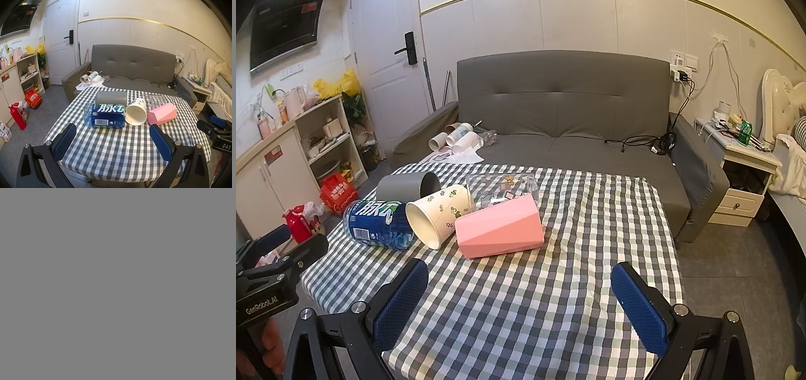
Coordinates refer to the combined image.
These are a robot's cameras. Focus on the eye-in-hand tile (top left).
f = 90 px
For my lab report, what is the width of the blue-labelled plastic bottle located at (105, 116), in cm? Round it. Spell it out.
Six centimetres.
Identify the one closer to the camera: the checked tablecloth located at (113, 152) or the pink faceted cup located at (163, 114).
The checked tablecloth.
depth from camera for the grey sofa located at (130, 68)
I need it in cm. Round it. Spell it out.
One hundred eight centimetres.
